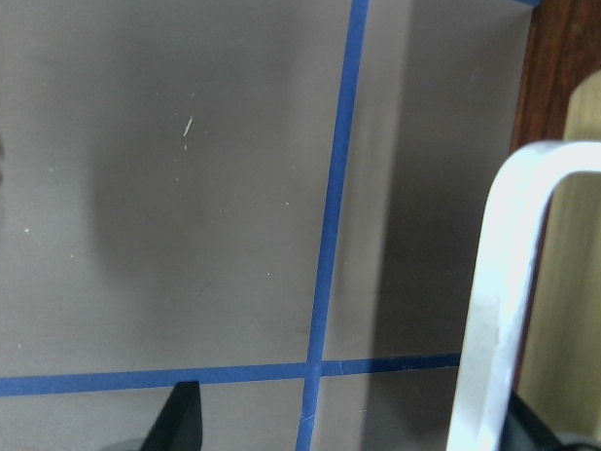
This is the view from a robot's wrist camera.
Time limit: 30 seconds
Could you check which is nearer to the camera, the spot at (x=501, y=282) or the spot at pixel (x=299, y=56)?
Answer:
spot at (x=501, y=282)
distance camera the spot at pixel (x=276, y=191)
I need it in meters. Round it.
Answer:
0.26
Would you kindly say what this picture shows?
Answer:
It shows a grey surface crossed by blue lines, with a curved white object at the right and dark gripper parts at the bottom edge.
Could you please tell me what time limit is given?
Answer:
The time limit is 30 seconds.
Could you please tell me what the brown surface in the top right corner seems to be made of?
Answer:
Wood, by the look of it.
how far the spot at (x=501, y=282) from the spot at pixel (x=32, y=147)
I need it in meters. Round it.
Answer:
0.20
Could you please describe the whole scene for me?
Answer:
The view is mostly a plain grey surface divided by straight blue lines that cross near the bottom. On the right is a smooth, curved white edge with a beige area beside it, and a dark brown surface shows in the top corner. Dark parts that look like the gripper are visible along the bottom.
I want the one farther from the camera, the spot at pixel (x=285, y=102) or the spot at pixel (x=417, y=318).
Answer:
spot at pixel (x=417, y=318)
